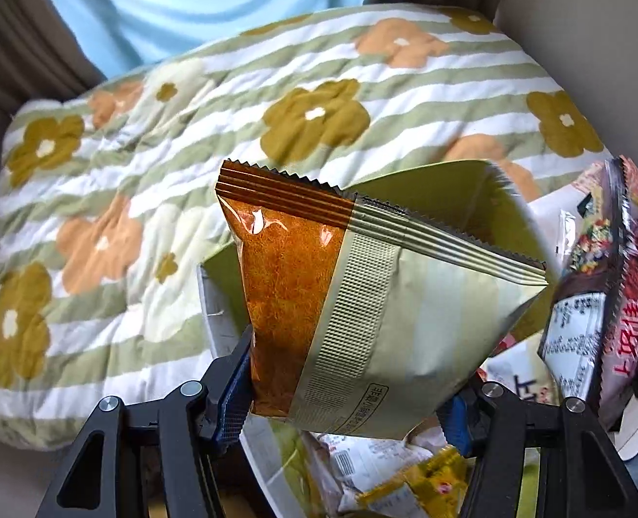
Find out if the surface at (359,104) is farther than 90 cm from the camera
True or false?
False
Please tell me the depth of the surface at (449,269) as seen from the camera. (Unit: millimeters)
69 mm
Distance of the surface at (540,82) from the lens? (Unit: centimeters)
64.9 cm
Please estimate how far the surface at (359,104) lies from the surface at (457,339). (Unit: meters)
0.703 m
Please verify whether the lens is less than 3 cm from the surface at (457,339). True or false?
False
